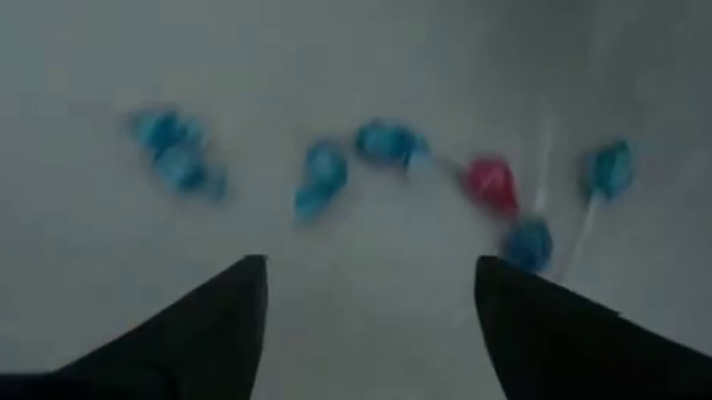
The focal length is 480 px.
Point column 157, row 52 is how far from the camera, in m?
roughly 0.264 m

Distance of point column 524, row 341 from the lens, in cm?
roughly 8.6 cm

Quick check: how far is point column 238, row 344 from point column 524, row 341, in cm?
roughly 5.0 cm

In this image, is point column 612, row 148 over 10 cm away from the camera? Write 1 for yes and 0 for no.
1

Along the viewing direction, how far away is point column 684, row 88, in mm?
roughly 285 mm

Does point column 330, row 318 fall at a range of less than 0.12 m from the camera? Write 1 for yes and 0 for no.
0

